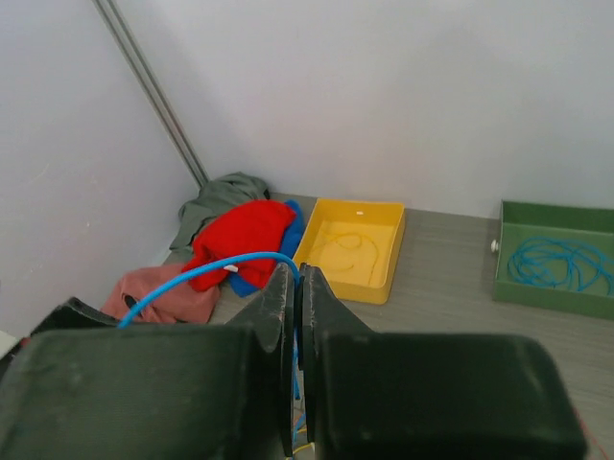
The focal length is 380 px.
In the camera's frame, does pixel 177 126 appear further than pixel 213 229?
Yes

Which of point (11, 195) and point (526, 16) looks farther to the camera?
point (11, 195)

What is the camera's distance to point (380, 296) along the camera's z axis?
0.643 metres

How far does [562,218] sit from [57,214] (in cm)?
93.1

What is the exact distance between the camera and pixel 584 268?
616mm

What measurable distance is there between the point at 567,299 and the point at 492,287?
0.361 ft

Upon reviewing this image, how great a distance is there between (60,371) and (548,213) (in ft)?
2.555

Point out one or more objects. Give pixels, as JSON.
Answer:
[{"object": "blue cable", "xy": [210, 266]}]

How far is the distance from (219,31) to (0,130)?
403mm

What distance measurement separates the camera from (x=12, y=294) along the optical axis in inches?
26.09

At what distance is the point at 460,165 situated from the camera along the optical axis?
2.227ft

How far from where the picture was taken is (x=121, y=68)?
2.552ft

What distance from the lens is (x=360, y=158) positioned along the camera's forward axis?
0.765 metres

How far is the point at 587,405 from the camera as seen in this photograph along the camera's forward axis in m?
0.488

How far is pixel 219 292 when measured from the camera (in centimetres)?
76.2

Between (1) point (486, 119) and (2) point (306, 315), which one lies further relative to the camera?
(1) point (486, 119)

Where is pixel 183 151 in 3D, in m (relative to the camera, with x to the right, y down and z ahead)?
(-0.316, -0.197, 0.949)

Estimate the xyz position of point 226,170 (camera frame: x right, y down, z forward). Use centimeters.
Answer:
(-21.2, -15.4, 97.5)
